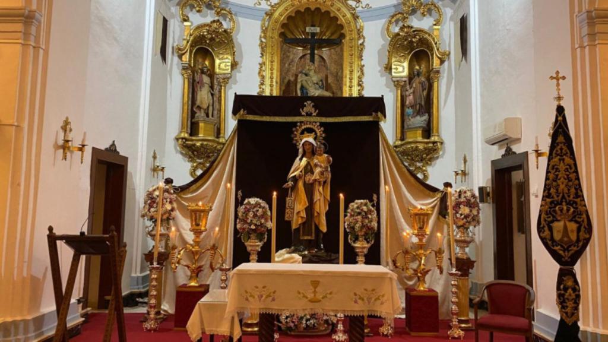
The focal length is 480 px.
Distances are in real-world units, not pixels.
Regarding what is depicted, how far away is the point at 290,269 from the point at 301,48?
7.06 metres

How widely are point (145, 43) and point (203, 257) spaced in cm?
414

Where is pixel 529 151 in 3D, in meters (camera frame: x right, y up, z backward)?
(3.16, 0.28, -6.64)

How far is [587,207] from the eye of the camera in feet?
17.1

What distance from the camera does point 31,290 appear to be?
5.15m

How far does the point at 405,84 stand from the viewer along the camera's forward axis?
999cm

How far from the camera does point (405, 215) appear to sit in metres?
7.95

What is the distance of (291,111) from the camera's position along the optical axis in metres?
7.86

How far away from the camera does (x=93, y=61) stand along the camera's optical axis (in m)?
7.02

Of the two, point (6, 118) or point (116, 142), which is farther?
point (116, 142)

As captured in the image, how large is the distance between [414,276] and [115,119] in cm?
549

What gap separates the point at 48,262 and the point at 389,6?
27.1ft

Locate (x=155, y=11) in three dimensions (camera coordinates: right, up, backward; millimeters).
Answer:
(-2852, 3069, -9148)

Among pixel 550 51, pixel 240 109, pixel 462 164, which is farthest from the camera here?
pixel 462 164

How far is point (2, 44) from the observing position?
5.25 meters

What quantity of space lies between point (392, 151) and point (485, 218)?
6.85 feet

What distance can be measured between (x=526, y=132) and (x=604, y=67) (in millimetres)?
1649

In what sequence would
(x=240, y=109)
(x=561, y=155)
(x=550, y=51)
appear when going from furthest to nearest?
(x=240, y=109)
(x=550, y=51)
(x=561, y=155)

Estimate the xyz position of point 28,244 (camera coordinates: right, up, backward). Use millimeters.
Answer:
(-2986, -794, -5145)

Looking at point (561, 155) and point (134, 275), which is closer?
point (561, 155)

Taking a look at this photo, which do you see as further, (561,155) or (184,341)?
(184,341)

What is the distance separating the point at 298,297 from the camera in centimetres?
446

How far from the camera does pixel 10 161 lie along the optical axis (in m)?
5.10
